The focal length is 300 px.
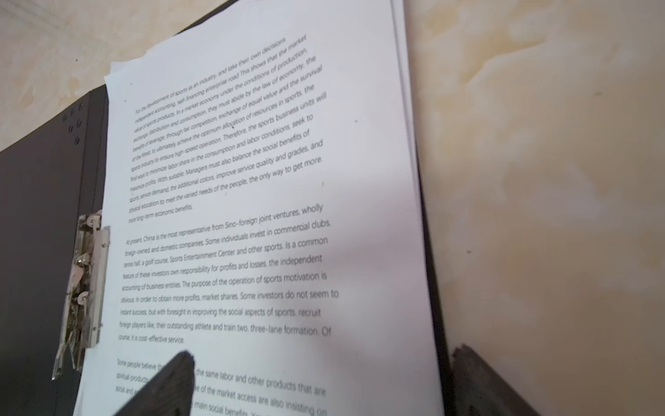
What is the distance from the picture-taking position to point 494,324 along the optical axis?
0.098 m

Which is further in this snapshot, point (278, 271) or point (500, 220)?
point (278, 271)

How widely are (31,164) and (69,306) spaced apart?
163mm

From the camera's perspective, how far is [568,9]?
100mm

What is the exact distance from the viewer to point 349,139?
12.8cm

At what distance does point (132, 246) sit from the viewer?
18.2cm

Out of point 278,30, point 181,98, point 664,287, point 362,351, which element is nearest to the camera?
point 664,287

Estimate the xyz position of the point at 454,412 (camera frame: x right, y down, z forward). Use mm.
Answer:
(38, 59, 97)

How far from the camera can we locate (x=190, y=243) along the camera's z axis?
0.160m

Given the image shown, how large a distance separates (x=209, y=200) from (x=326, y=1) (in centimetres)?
11.2

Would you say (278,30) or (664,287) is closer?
(664,287)

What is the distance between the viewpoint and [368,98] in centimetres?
12.7

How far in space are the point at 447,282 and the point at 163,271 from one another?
14.7 centimetres

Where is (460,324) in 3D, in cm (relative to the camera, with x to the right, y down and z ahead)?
(4.2, 3.6, 10.2)

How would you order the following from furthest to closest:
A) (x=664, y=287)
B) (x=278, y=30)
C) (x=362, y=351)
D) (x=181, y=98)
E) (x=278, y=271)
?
(x=181, y=98)
(x=278, y=30)
(x=278, y=271)
(x=362, y=351)
(x=664, y=287)

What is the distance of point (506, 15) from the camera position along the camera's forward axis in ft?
0.356

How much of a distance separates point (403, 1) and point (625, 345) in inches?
5.24

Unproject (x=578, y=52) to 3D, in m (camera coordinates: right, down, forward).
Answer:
(0.078, -0.047, 0.098)

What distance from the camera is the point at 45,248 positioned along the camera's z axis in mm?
231

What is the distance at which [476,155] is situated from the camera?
0.350ft

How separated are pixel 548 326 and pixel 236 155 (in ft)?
0.469

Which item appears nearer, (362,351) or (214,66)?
(362,351)

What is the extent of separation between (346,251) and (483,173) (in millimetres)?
56
